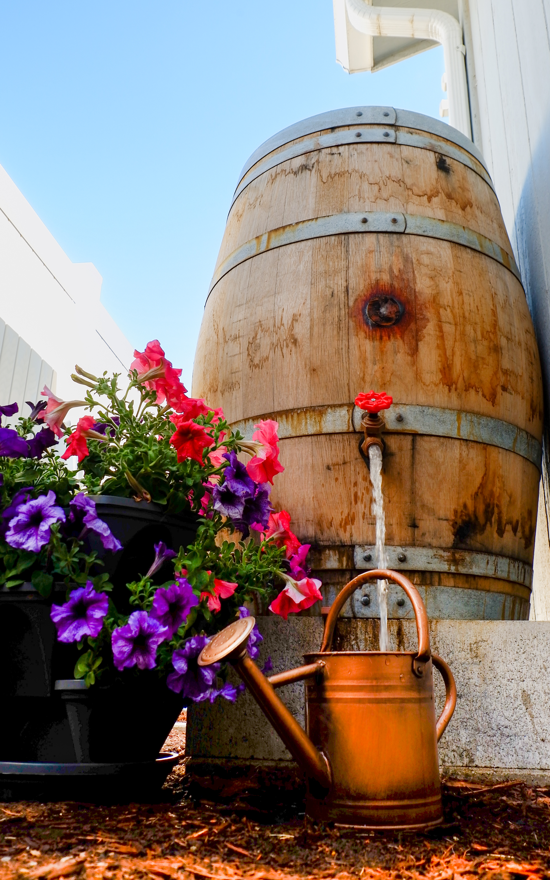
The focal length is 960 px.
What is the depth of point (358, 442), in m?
1.780
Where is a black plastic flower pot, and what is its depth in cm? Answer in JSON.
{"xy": [120, 717], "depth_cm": 139.5}
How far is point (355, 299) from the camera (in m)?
1.859
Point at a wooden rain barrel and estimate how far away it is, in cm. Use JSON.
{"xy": [398, 325], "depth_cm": 183.7}
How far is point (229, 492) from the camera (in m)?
1.535
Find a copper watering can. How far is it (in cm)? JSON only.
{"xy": [357, 721], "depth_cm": 132.7}
